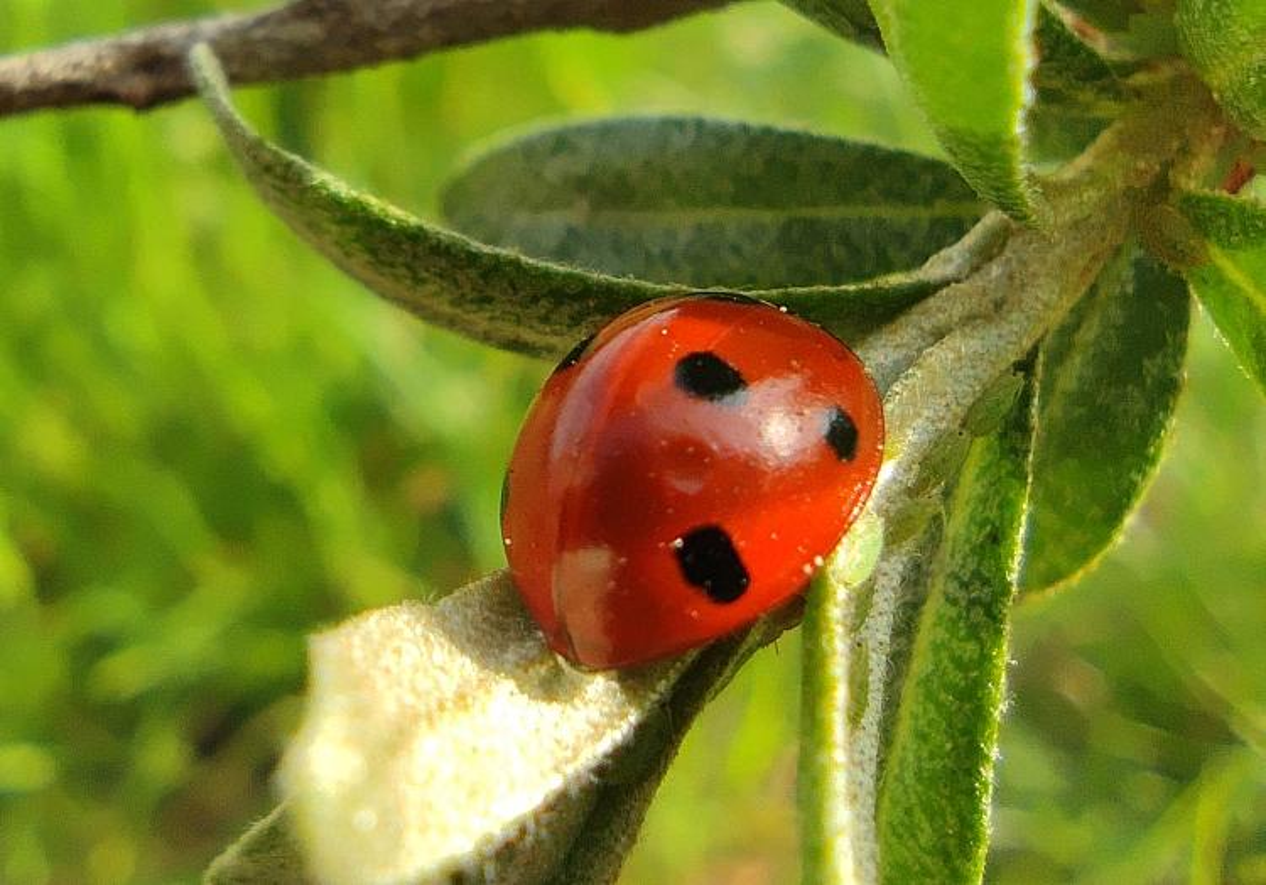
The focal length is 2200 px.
Q: What is the Euclidean distance between the ladybug shell at (684, 475) and the green leaf at (508, 276) (centimetres)?
A: Around 0.4 centimetres.
